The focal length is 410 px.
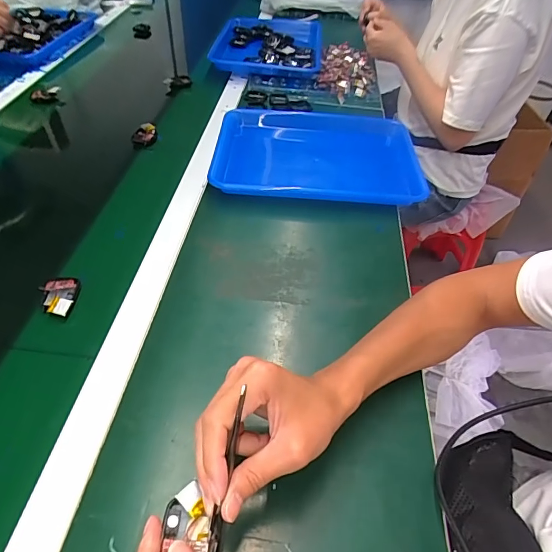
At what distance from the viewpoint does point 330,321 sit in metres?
0.47

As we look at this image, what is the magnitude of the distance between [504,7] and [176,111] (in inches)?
26.71

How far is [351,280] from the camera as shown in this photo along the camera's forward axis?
19.96 inches

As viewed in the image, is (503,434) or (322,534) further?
(503,434)

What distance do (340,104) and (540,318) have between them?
0.61m

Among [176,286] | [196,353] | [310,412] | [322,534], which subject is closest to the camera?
[310,412]

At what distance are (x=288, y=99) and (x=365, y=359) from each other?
0.65 m

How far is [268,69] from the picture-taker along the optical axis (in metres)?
0.88

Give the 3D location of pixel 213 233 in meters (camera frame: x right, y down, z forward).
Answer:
(-0.084, -0.057, 0.550)

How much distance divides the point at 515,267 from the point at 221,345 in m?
0.32

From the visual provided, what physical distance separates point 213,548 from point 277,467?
0.222 ft

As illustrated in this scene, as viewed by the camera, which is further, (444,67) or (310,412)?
(444,67)

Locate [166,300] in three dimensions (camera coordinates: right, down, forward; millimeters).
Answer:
(-125, 28, 466)

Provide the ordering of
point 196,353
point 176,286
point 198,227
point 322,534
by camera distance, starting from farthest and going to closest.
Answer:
1. point 198,227
2. point 176,286
3. point 196,353
4. point 322,534

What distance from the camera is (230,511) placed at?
26.8 cm

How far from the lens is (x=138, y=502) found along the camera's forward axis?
0.33m

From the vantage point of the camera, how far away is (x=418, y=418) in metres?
0.39

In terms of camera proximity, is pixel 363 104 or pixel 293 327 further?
pixel 363 104

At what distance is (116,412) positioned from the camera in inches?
15.04

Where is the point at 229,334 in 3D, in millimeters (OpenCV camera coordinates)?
(-52, 65, 449)

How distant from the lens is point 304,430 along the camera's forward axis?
0.29 metres

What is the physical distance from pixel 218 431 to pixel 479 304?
1.000 ft

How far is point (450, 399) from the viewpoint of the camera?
0.92 metres
